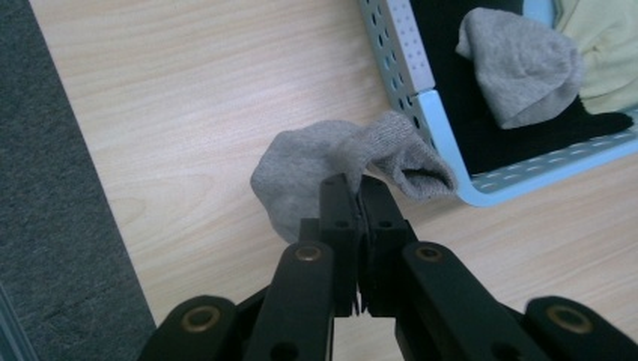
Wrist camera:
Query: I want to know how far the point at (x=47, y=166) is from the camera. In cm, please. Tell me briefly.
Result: Depth: 81.2 cm.
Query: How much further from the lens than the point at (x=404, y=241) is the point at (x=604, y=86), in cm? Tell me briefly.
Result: The point at (x=604, y=86) is 17.1 cm farther back.
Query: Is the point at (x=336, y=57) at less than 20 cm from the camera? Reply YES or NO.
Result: NO
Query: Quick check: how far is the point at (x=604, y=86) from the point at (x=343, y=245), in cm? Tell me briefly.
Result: I get 28.6 cm.
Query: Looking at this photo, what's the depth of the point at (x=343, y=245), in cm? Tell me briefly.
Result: Maybe 8.0 cm.
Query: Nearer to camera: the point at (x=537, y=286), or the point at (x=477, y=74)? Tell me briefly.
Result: That would be the point at (x=477, y=74).
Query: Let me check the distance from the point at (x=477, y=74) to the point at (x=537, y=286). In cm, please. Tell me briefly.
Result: 18.0 cm or so.
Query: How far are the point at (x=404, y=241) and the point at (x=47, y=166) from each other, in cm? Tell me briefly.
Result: Straight line: 101.7 cm.
